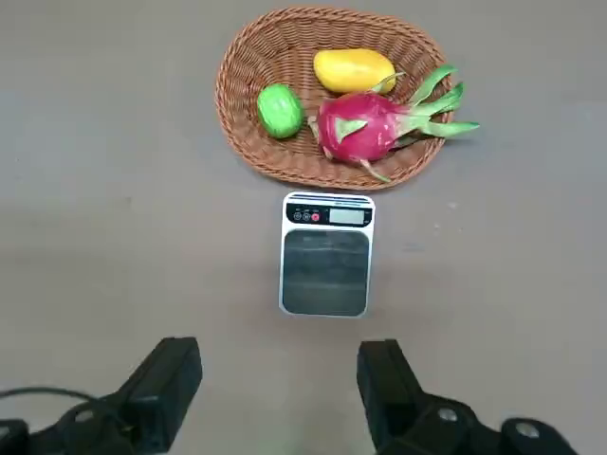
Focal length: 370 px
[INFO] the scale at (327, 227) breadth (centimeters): 14.5
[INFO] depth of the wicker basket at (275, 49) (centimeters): 55.9
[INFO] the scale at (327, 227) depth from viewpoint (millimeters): 594
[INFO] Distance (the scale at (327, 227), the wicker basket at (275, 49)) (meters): 0.287
